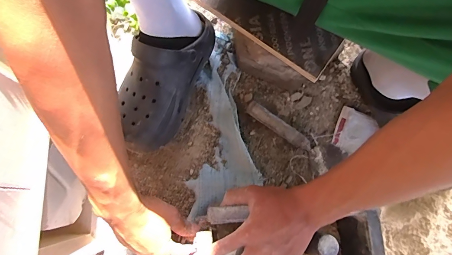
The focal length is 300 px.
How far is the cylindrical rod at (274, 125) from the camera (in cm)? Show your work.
Opposite edges: (247, 104), (311, 149)
True size ~ 14.3 cm
Apparent size = sqrt((311 - 247)**2 + (149 - 104)**2) = 78 px
Distance from the camera = focal length * true size / apparent size = 300 * 14.3 / 78 = 55.0 cm
